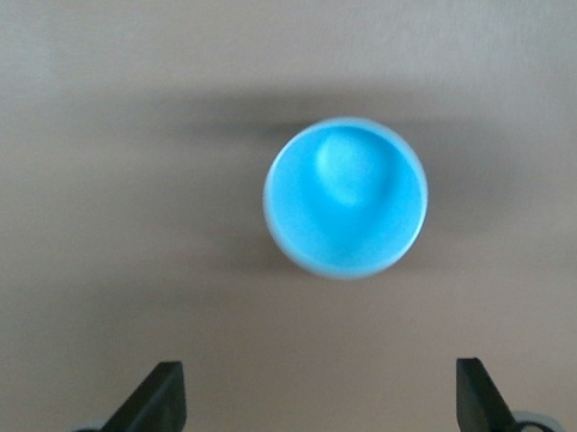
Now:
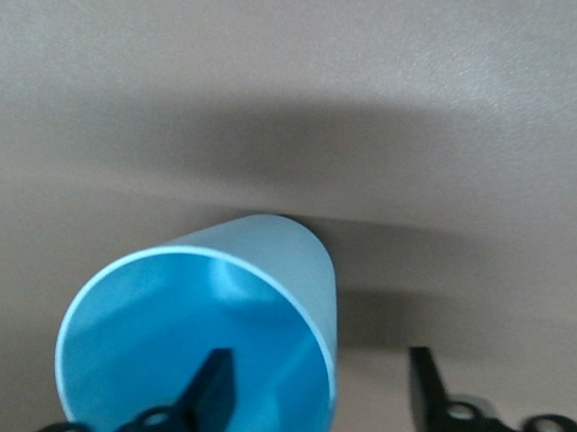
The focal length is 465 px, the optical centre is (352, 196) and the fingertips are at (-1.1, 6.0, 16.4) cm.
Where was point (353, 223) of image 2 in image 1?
[413, 121]
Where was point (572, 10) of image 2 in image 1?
out of view
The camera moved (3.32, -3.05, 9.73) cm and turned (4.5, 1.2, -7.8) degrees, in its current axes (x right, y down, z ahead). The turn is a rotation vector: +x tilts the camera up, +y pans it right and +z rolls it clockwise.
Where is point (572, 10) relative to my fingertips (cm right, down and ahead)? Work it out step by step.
Same point in image 1: out of view, so can't triangulate
Estimated depth ≈ 17.2 cm
Right of the camera = (x - centre x) × depth / focal length = (572 - 352) × 17.2 / 465 = 8.1 cm
Down from the camera = (y - centre y) × depth / focal length = (10 - 196) × 17.2 / 465 = -6.9 cm
Offset = (right, down, depth) - fingertips = (8.1, -6.9, 17.2) - (-1.1, 6.0, 16.4) = (9.2, -12.9, 0.8) cm
Between the fingers? no
